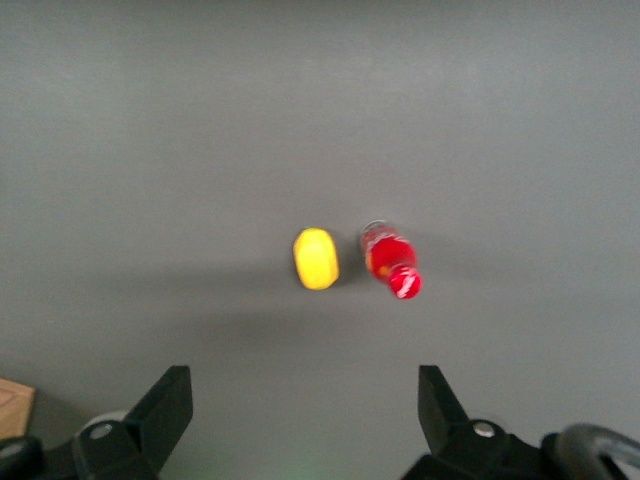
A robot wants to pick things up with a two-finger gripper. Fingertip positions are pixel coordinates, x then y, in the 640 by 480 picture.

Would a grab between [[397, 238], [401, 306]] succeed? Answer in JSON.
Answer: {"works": true}

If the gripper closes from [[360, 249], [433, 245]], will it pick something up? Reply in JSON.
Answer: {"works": false, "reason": "slips"}

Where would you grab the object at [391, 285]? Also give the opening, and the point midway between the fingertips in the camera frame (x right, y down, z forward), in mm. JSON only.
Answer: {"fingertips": [[373, 283], [417, 253]], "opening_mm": 50, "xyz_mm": [66, 26, 360]}

